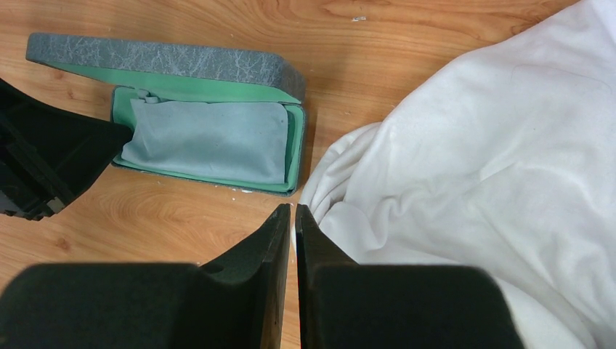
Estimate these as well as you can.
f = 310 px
(1) How do point (296, 182) and the white cloth seen at (472, 145) compare, which is closer to the camera?
Solution: The white cloth seen at (472, 145)
(2) How far does point (545, 159) lie from the point of view of this shot? Use inches.
Solution: 6.9 inches
(3) What's the camera's distance to point (595, 306)? Use inches.
Solution: 6.8 inches
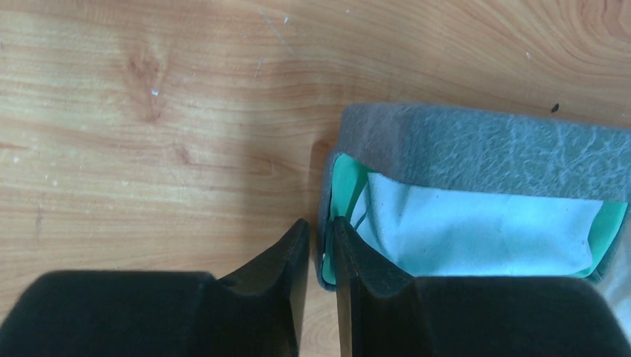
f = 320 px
(4) How do point (536, 126) and point (214, 173) compare, which is closer to the camera?
Solution: Point (536, 126)
(5) How far does the open grey-blue case seen at (476, 141) lie from the point of view of this shot? Use inches.
Solution: 2.5 inches
(6) What's the camera's distance to point (183, 302)? Use inches.
Solution: 1.2 inches
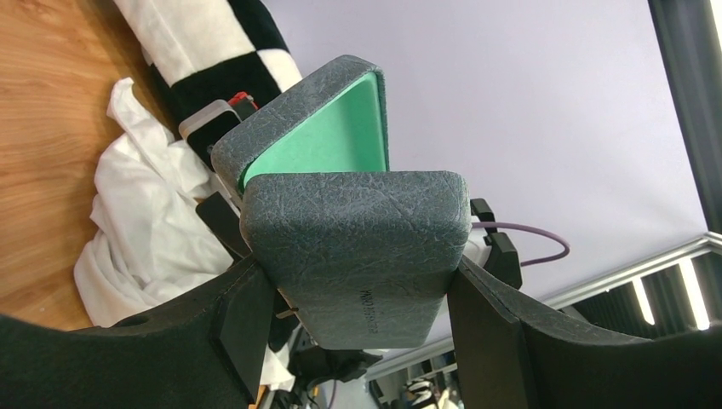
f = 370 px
(7) How do point (161, 159) and the grey shell seen at (358, 247) compare, which is closer to the camera?
Solution: The grey shell seen at (358, 247)
(8) How far does point (698, 54) lie from the point of view of this shot? Use inches.
Solution: 87.2 inches
(9) What's the camera's distance to point (622, 314)? Use inches.
Solution: 167.5 inches
